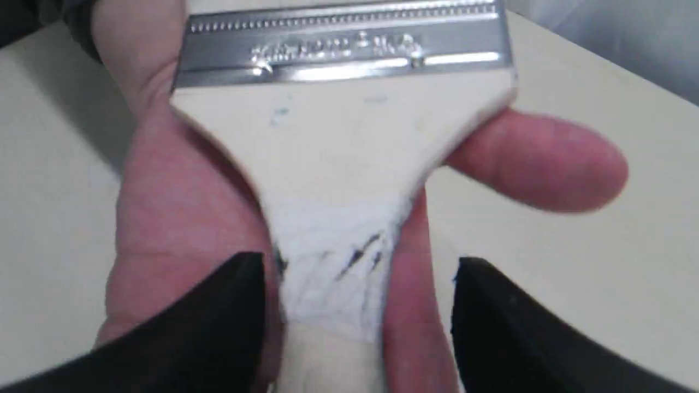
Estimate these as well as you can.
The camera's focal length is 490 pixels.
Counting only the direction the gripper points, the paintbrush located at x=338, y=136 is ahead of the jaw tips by 1.0 cm.
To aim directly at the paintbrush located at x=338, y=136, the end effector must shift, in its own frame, up.
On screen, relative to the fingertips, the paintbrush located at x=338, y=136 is higher.
